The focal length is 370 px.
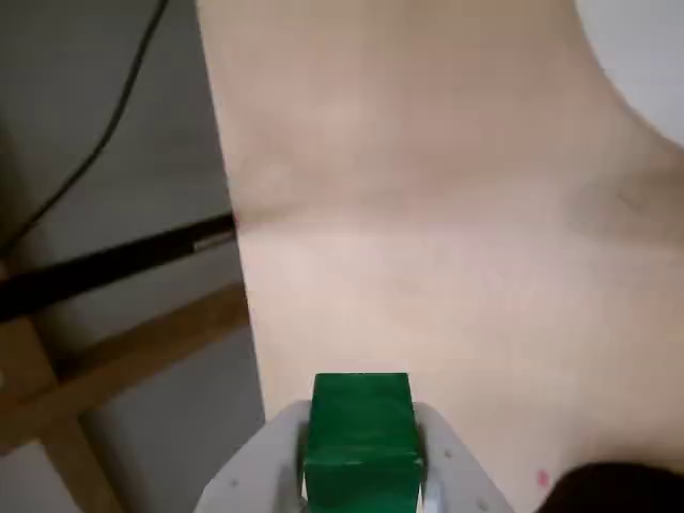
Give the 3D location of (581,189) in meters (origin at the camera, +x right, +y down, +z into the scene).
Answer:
(0.126, -0.043, 0.174)

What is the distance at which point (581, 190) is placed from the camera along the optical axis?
0.572ft

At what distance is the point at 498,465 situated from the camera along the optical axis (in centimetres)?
25.9

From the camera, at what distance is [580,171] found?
0.172m

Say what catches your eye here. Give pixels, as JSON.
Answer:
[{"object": "held block", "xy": [361, 433]}]

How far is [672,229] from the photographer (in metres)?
0.157

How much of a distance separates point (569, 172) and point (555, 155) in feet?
0.034

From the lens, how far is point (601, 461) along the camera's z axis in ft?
0.697

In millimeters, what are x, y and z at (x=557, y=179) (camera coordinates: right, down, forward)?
(118, -49, 179)

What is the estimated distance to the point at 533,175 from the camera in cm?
18.5

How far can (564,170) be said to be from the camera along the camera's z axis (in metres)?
0.176

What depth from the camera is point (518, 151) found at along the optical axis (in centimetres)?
18.5
